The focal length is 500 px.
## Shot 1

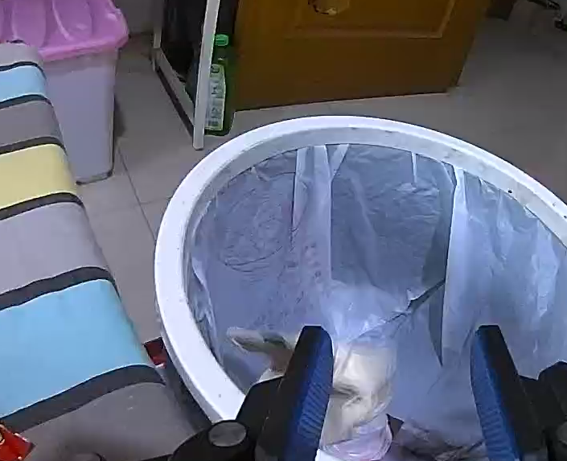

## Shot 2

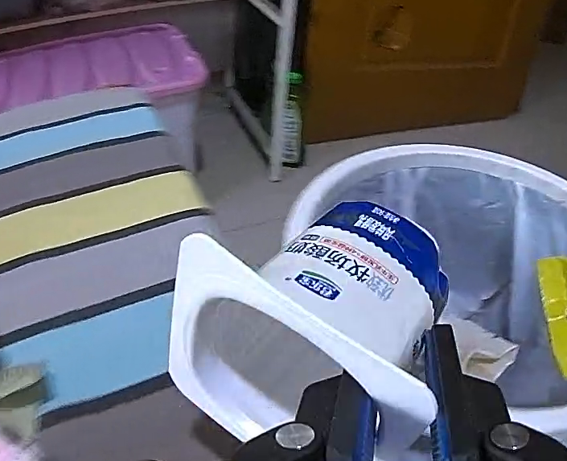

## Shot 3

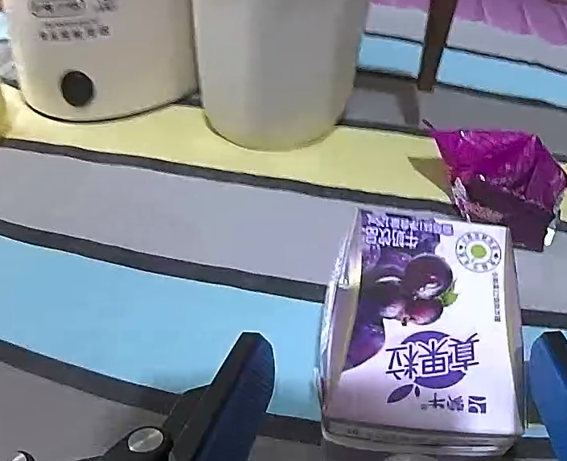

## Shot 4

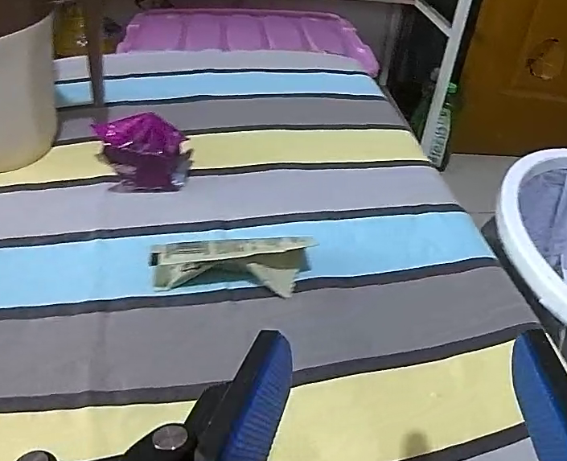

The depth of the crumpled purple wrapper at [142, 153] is 27.7 cm.
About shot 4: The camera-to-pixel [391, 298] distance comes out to 24.6 cm.
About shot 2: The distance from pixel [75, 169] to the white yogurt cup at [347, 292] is 27.9 cm.
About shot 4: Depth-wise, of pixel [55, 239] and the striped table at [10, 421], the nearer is the striped table at [10, 421].
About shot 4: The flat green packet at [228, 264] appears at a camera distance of 24.7 cm.
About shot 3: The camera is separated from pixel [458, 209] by 20.2 cm.
